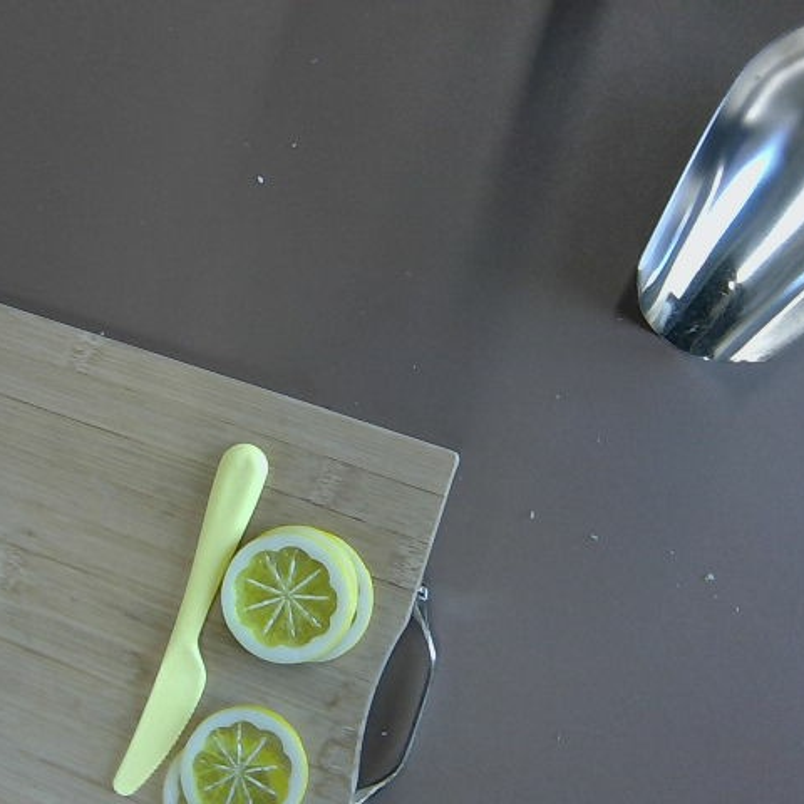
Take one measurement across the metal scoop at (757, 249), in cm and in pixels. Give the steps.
Real span ≈ 12.4 cm
Opposite edges: (757, 56), (757, 360)
Apparent span = 360 - 56 = 304 px
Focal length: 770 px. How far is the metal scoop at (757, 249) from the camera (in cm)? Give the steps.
Depth = focal length * real span / apparent span = 770 * 12.4 / 304 = 31.4 cm
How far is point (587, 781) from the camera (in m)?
0.346
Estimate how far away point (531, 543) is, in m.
0.354
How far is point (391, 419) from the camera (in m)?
0.365
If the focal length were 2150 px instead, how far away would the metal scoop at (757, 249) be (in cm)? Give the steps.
Depth = focal length * real span / apparent span = 2150 * 12.4 / 304 = 87.7 cm
